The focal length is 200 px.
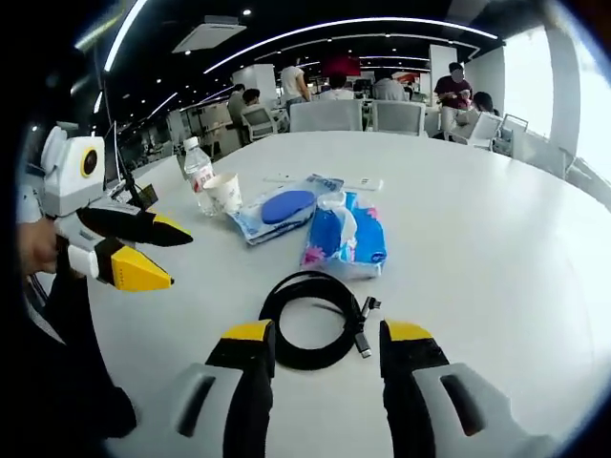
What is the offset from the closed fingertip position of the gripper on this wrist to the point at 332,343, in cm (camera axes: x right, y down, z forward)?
(0.0, 5.3, 4.9)

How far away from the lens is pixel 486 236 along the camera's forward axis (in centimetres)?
26.6

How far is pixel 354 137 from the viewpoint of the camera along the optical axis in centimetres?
80.7

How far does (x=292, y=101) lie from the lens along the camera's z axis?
2.019 metres

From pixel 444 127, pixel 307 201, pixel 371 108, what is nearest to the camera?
pixel 307 201

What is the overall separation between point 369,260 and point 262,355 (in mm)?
189

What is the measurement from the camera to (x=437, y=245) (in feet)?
0.884

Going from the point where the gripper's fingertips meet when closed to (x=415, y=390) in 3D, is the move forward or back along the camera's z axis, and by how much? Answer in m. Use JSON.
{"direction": "back", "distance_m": 0.082}

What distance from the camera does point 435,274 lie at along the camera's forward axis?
231 mm

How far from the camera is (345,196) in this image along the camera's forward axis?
0.964 ft

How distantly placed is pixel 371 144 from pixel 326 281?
0.646 meters

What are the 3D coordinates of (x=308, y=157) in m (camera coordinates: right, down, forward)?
(-0.041, -0.247, 0.629)

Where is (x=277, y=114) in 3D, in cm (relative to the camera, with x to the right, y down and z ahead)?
(-72.3, -194.0, 285.0)

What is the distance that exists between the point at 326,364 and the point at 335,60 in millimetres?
3229

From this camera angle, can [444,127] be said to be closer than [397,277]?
No

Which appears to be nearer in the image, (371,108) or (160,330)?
(160,330)

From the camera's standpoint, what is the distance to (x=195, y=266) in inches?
11.44

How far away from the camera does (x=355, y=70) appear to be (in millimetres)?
2264

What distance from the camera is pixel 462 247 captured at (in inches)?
10.16

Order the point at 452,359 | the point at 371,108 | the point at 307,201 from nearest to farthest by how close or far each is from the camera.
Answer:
the point at 452,359 → the point at 307,201 → the point at 371,108

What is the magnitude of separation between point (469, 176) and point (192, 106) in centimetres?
648.7

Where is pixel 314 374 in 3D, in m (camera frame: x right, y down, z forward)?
(-0.007, 0.135, 0.160)

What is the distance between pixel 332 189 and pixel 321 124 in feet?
3.058

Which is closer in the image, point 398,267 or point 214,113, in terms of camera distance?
point 398,267

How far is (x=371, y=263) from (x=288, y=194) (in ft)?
0.808

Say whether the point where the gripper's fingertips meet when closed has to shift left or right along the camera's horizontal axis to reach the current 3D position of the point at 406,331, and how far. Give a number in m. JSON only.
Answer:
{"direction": "right", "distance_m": 0.029}

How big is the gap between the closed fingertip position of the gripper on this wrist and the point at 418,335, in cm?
6.0
